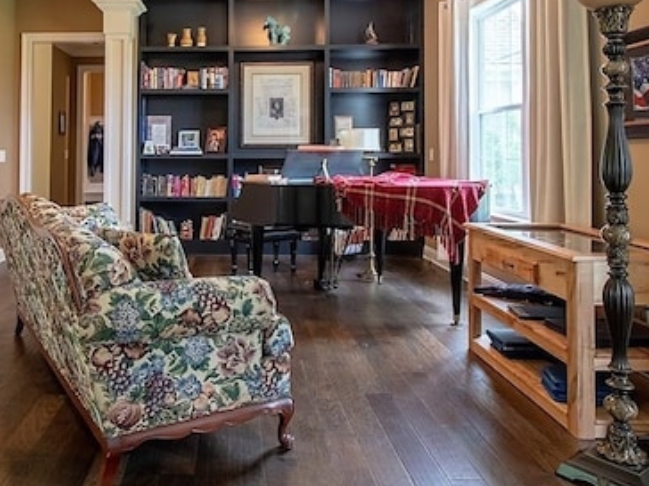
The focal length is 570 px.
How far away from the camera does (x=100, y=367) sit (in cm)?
169

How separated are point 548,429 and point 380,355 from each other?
1.02 metres

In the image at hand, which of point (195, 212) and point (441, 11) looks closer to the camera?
point (441, 11)

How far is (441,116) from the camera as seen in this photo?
5093mm

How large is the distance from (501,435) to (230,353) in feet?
3.41

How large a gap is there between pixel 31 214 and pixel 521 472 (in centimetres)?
193

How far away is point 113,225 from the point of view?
117 inches

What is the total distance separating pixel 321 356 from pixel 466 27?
10.3 ft

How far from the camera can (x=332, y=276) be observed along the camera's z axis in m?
4.85

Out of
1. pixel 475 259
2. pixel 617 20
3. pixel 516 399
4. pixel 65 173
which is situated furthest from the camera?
pixel 65 173

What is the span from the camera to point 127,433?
68.8 inches

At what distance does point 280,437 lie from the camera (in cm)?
202

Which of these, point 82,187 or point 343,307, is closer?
point 343,307

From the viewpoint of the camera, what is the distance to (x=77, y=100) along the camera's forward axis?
8.36 meters

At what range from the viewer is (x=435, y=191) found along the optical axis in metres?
3.29

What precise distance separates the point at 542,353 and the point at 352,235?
100 inches

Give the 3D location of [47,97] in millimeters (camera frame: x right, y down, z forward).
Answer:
(-3227, -1715, 6710)

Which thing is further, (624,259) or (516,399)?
(516,399)

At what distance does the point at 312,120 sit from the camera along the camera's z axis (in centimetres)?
606

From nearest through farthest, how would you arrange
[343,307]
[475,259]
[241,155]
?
1. [475,259]
2. [343,307]
3. [241,155]

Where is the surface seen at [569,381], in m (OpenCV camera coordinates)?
(0.90, 0.51, 2.12)

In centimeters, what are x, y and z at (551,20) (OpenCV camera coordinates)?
(129, -127, 315)

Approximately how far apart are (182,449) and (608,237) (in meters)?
1.58
